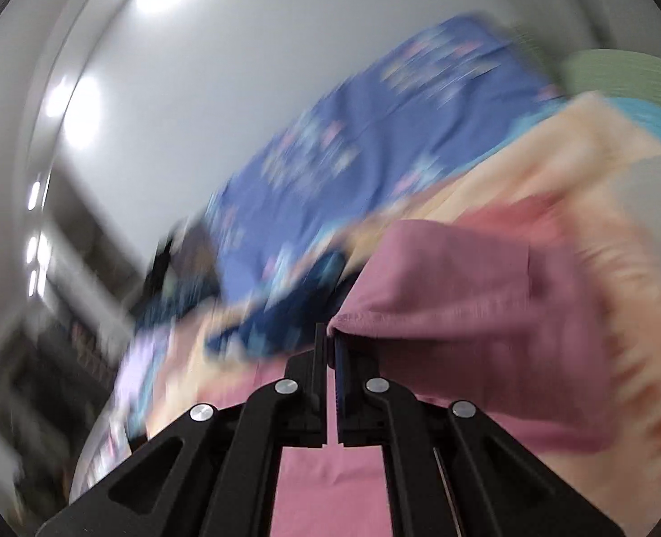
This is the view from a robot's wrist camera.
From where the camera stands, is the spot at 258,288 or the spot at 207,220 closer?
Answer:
the spot at 258,288
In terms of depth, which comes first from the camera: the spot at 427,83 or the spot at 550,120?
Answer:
the spot at 550,120
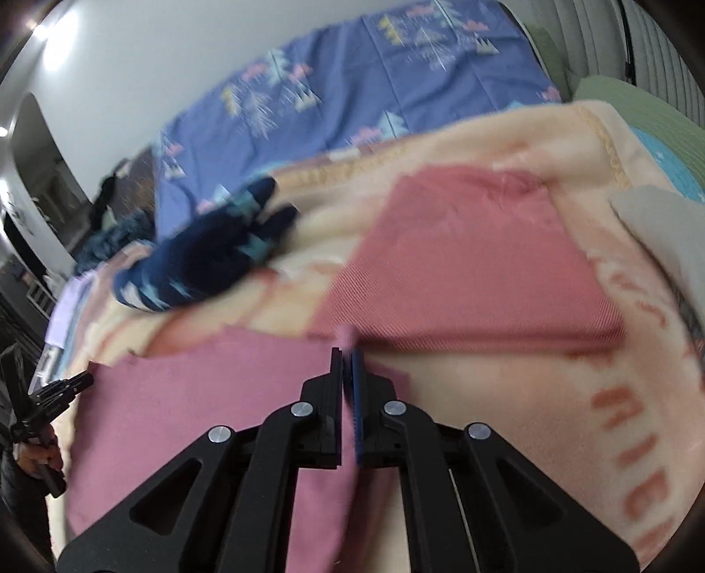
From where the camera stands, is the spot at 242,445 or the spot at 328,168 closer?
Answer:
the spot at 242,445
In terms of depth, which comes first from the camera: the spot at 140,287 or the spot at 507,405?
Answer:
the spot at 507,405
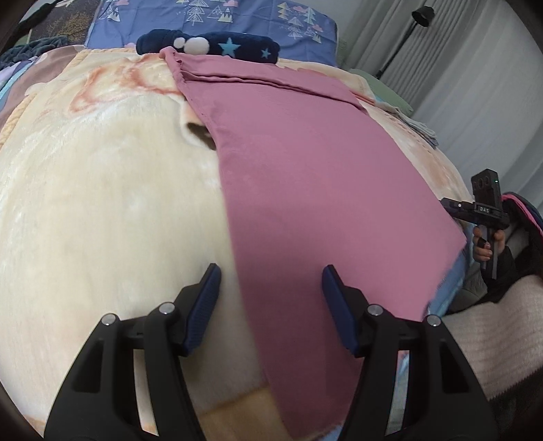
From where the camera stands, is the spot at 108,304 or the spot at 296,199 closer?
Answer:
the spot at 108,304
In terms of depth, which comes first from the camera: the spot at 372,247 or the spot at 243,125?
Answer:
the spot at 372,247
